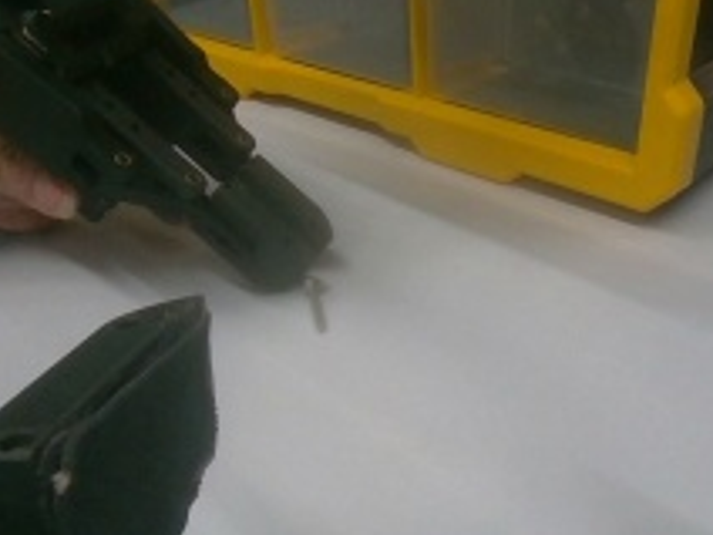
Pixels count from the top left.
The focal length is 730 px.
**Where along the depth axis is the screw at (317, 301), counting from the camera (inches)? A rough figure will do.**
10 in.

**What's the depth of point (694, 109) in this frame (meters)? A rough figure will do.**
That's 0.25 m.

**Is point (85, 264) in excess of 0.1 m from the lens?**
yes

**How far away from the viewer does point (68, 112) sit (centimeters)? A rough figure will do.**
Approximately 24 cm.

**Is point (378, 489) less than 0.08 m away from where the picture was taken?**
no

